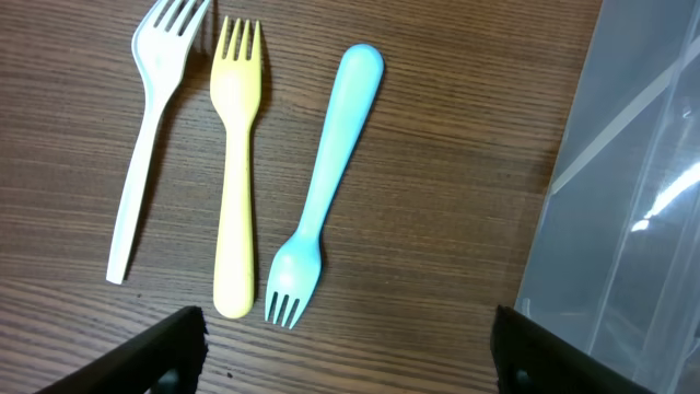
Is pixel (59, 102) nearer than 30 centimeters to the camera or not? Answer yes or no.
Yes.
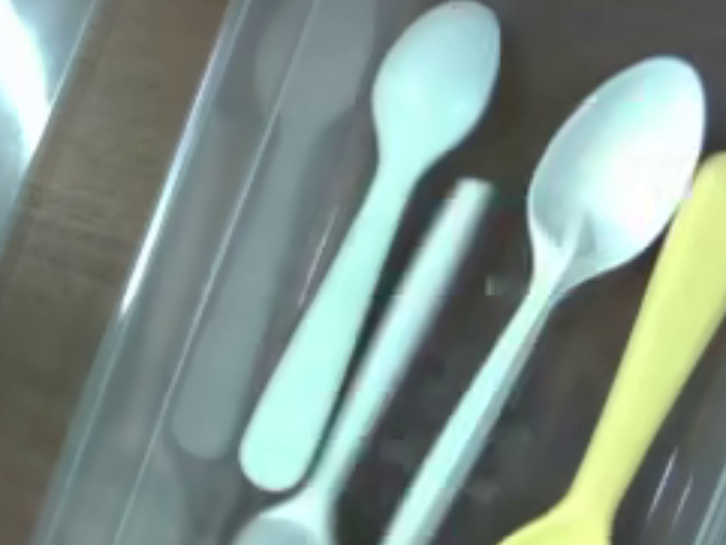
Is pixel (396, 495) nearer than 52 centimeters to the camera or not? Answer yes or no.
Yes.
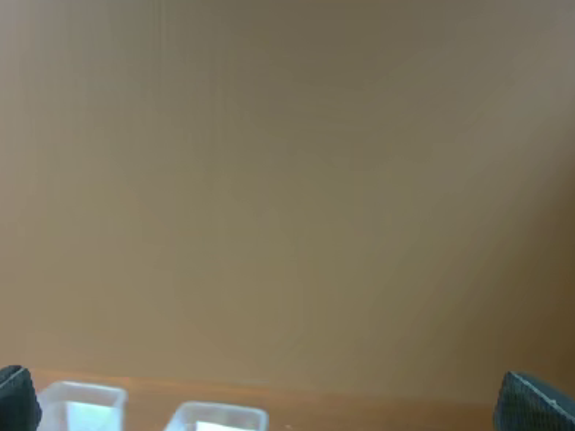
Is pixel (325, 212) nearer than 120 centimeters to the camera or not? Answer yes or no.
Yes.
